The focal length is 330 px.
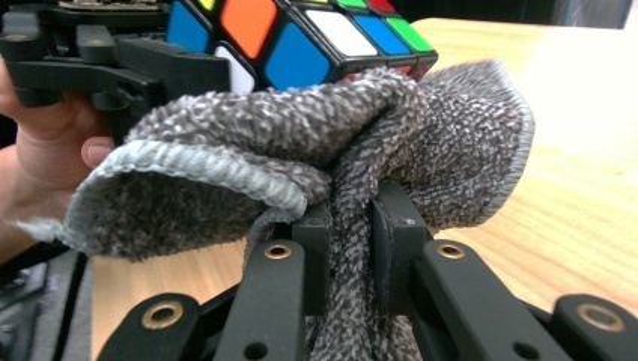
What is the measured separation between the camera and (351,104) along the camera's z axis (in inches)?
3.51

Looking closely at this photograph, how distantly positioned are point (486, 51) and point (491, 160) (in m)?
0.40

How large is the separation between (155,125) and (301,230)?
0.04m

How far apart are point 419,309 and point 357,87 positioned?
59 millimetres

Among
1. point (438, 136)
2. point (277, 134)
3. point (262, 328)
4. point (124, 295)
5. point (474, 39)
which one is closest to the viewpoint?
point (262, 328)

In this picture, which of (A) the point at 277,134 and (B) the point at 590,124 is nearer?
(A) the point at 277,134

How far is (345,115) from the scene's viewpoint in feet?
0.30

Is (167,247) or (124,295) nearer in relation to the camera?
(167,247)

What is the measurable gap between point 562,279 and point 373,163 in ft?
0.51

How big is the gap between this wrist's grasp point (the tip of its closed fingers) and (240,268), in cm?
15.0

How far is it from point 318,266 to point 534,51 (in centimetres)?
44.1

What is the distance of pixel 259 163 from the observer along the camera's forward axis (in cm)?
7.4

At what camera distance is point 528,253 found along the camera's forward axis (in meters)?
0.19

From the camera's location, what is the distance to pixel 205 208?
85 mm

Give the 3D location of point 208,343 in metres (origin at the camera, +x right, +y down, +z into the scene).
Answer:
(-0.020, 0.031, 0.061)

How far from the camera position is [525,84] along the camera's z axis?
0.33 m

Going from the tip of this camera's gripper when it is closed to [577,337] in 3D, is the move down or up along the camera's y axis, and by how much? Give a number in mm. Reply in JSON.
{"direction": "down", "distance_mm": 18}

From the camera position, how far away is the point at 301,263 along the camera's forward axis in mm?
65

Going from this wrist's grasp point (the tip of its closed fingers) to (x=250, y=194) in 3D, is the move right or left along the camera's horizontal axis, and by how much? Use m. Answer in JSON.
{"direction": "left", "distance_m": 0.024}

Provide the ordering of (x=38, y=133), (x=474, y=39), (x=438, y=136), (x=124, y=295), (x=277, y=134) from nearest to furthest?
(x=277, y=134) < (x=438, y=136) < (x=38, y=133) < (x=124, y=295) < (x=474, y=39)

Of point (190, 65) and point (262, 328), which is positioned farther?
point (190, 65)

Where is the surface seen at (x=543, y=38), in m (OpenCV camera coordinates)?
(0.285, -0.179, 0.410)

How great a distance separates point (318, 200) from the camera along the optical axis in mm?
82

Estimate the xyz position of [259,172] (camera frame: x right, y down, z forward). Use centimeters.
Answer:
(-1.3, -0.2, 7.1)

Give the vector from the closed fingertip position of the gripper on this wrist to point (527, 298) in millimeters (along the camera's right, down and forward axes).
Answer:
(100, 55, 57)

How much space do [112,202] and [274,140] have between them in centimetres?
4.0

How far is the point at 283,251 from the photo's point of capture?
0.233 feet
